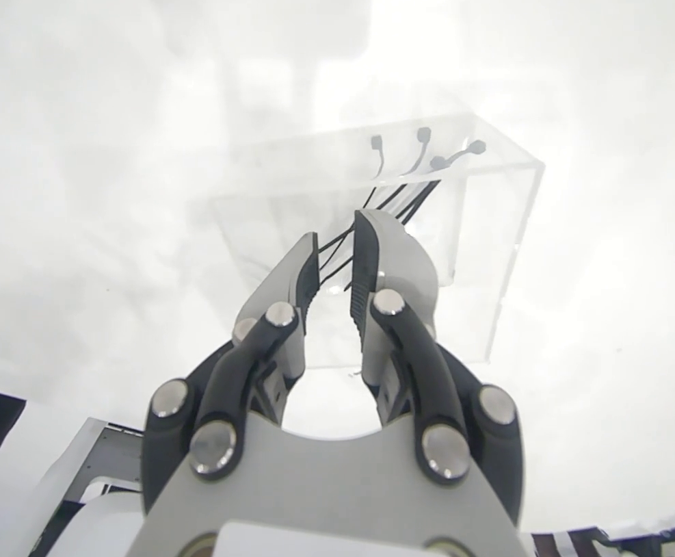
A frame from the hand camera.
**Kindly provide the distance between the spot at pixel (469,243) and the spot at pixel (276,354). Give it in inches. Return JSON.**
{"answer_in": 4.3}

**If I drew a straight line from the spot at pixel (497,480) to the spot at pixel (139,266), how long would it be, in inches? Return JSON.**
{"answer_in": 6.7}

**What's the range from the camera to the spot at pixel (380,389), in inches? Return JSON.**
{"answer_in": 3.6}

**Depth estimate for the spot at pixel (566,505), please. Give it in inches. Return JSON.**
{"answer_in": 16.9}

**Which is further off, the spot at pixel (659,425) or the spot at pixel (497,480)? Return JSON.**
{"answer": "spot at pixel (659,425)"}

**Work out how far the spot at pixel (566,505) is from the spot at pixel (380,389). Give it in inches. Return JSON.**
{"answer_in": 19.5}

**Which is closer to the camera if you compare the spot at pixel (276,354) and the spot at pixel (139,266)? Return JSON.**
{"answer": "spot at pixel (276,354)"}

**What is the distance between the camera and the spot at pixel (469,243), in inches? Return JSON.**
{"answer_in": 5.8}

